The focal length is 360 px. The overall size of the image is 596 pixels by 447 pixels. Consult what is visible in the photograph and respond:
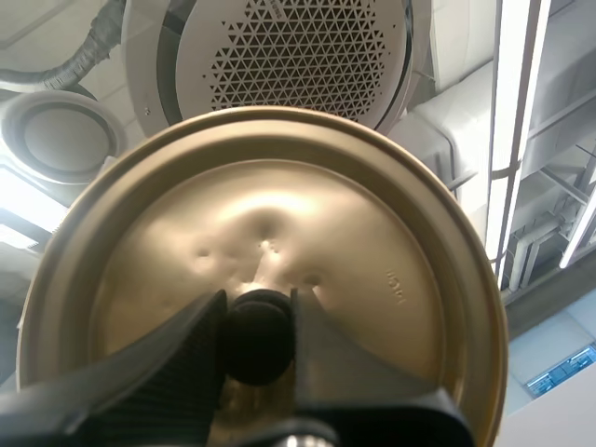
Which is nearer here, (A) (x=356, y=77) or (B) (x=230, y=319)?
(B) (x=230, y=319)

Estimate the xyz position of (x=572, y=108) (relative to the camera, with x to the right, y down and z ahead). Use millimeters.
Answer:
(1538, -656, 2059)

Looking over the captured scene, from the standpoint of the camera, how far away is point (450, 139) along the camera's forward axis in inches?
72.93

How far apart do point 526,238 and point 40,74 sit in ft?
14.264

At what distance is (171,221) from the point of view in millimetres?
152

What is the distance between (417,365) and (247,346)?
0.230 feet

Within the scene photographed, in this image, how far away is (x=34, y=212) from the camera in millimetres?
1057

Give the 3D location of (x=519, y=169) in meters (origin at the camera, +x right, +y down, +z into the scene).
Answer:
(1.156, -0.284, 1.937)

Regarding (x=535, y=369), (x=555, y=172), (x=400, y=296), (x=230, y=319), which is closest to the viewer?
(x=230, y=319)

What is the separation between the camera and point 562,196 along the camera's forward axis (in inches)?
148.19

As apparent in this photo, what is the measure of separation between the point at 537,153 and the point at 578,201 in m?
1.755

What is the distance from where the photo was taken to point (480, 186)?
2.081 m

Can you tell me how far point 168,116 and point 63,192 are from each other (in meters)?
0.415

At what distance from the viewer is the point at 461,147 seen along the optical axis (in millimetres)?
1862

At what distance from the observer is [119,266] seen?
0.149 meters

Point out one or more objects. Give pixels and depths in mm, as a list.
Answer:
- gold lid (373,269): 151 mm

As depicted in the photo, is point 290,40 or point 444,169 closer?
point 290,40

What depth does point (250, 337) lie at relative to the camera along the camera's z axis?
0.392 feet
